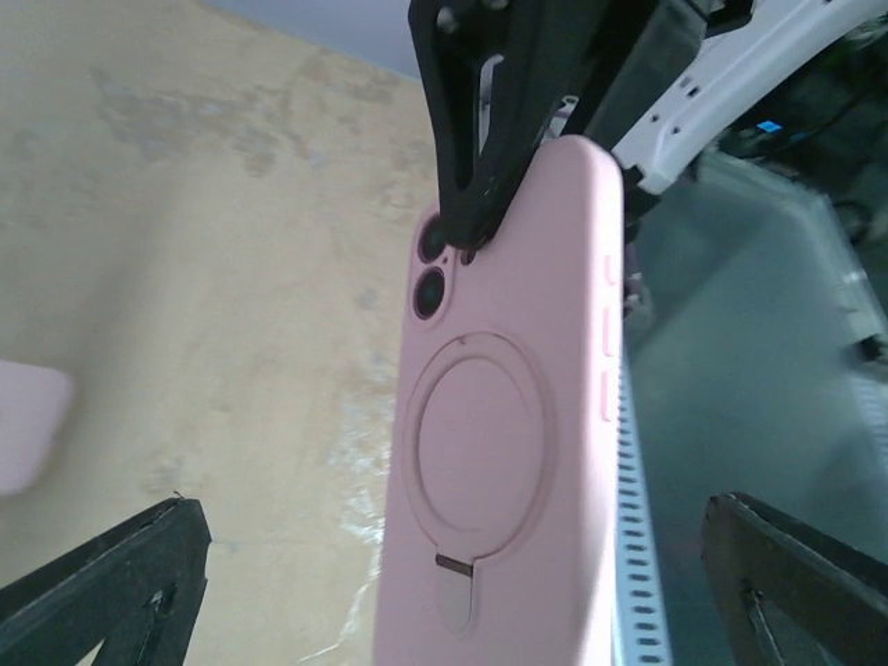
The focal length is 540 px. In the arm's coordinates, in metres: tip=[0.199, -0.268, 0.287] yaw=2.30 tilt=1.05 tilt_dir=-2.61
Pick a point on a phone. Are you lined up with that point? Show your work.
Phone: at (497, 576)
Where the gripper would land if lowered straight down: (304, 634)
Error right in the picture ≈ 0.021 m
Error up in the picture ≈ -0.003 m
Picture right, in the arm's axes = (cos(yaw), sin(yaw)) = (cos(2.30), sin(2.30)) = (-0.666, 0.746)
Picture up, in the arm's axes = (-sin(yaw), cos(yaw)) = (-0.746, -0.666)
Move = error right × picture right + error up × picture up = 0.021 × (-0.666, 0.746) + (-0.003) × (-0.746, -0.666) = (-0.012, 0.018) m
Target = tip + move = (0.199, -0.268) + (-0.012, 0.018) = (0.187, -0.250) m
Distance to move = √((-0.012)² + 0.018²) = 0.022 m
Lined up (within 0.02 m)? 0.022 ≥ 0.02, so no
